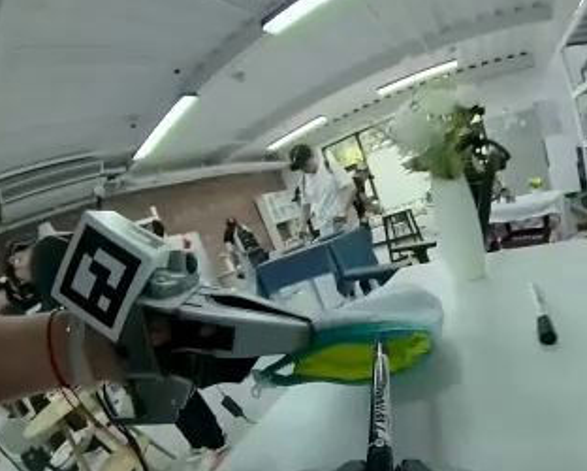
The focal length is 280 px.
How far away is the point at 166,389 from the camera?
0.687 ft

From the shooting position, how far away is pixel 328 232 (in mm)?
2662

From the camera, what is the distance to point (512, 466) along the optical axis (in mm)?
101

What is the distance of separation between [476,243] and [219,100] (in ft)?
13.215

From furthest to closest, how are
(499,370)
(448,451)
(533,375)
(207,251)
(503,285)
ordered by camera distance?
(207,251) > (503,285) > (499,370) > (533,375) > (448,451)

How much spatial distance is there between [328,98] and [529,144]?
327.8 centimetres

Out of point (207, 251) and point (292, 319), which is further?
point (207, 251)

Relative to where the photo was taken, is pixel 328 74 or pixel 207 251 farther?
pixel 207 251

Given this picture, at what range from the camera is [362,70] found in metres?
3.814

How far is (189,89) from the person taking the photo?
123.72 inches

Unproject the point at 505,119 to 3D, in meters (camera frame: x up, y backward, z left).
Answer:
(2.170, -3.955, -3.257)

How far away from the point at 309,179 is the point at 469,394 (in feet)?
8.538

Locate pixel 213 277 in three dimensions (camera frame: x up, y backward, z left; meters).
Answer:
(-0.634, -4.717, 1.292)

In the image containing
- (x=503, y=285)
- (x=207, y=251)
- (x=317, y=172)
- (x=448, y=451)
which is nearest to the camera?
(x=448, y=451)

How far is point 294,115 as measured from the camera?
4.570m

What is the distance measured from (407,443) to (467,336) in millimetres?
162

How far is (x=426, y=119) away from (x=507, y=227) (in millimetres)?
2421

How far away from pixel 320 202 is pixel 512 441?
2.572m

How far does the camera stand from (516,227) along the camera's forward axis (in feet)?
6.833

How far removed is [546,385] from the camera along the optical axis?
14.5 cm

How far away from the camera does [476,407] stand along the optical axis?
0.164m

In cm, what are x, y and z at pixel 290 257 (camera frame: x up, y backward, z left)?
(-16.3, -226.6, 2.5)

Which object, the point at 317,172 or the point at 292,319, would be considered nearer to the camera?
the point at 292,319
